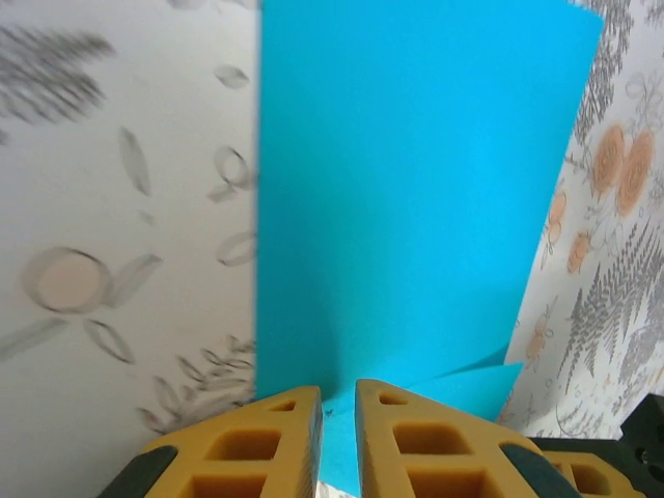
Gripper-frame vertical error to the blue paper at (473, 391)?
Down: 35 mm
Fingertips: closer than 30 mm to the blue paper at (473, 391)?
No
